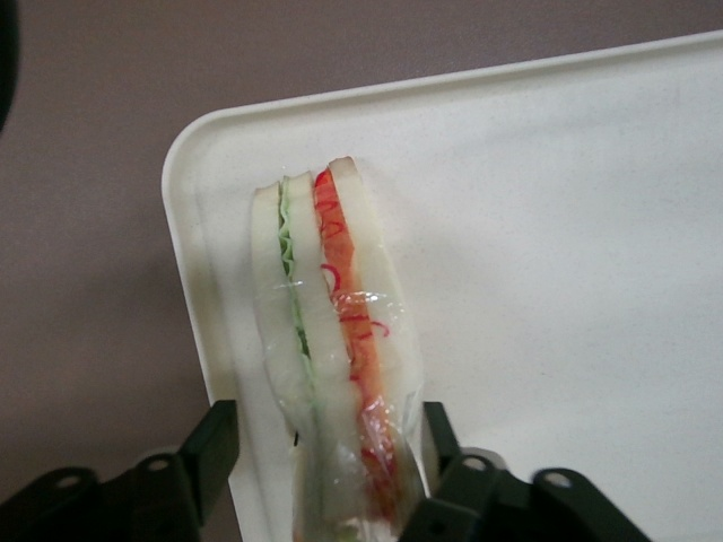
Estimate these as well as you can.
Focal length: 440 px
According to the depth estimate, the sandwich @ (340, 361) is 0.146 m from the camera.
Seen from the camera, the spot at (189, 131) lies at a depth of 0.189 m.
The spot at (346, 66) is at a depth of 0.194 m.
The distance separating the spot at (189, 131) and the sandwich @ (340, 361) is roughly 0.122 m.
